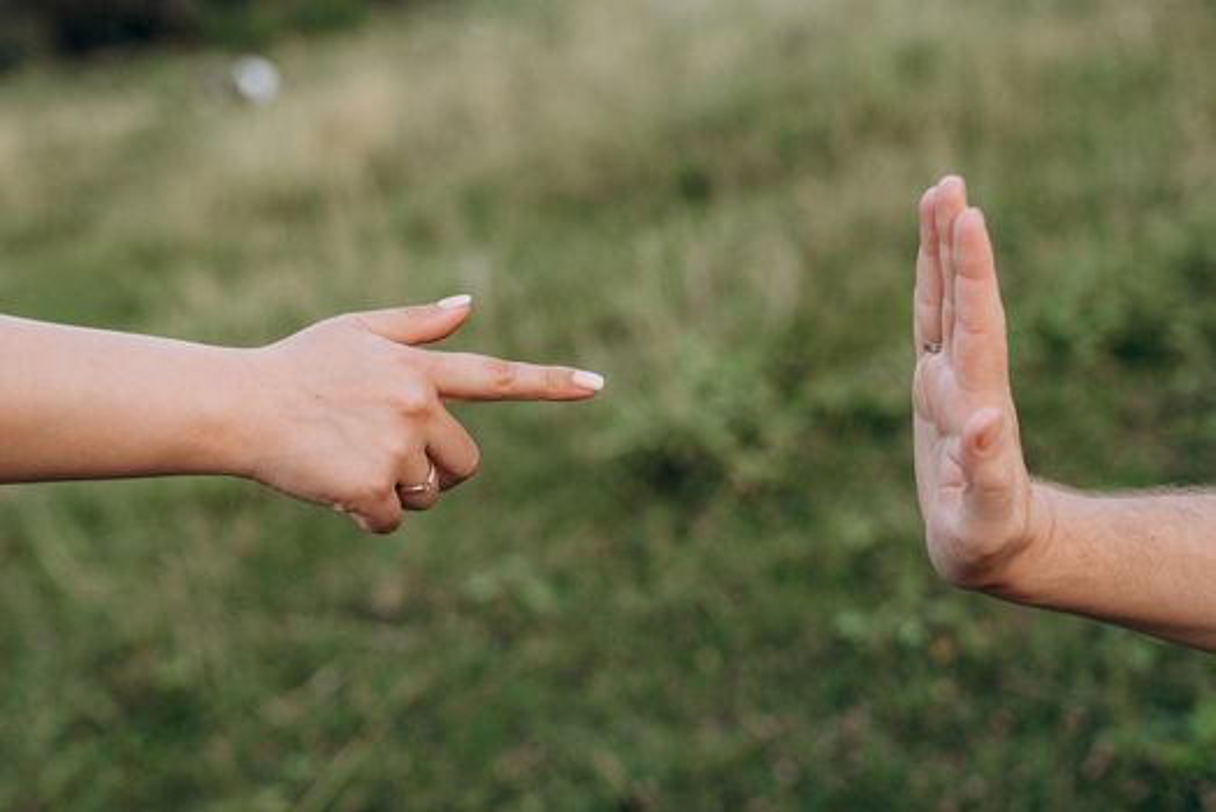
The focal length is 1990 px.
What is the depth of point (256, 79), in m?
5.163
